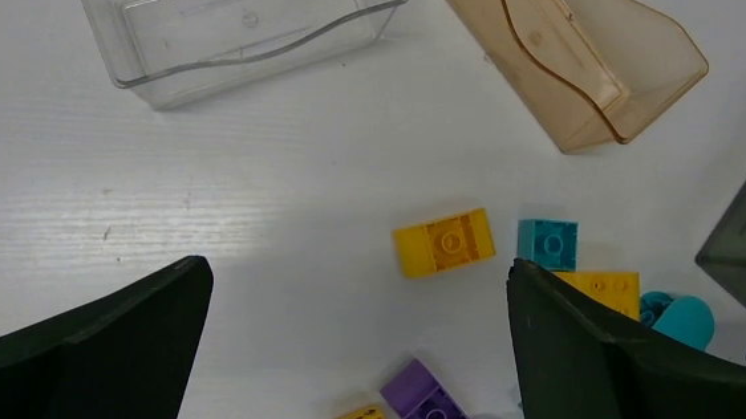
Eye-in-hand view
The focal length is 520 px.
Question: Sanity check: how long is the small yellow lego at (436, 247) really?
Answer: I'd guess 5.9 centimetres.

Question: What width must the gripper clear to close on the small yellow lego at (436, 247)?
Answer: Just about 3.0 centimetres.

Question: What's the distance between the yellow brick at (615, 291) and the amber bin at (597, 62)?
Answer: Roughly 16.2 centimetres in a straight line.

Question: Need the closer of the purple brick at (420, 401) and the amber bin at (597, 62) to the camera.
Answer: It's the purple brick.

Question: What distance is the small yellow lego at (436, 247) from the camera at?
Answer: I'd say 32.2 centimetres.

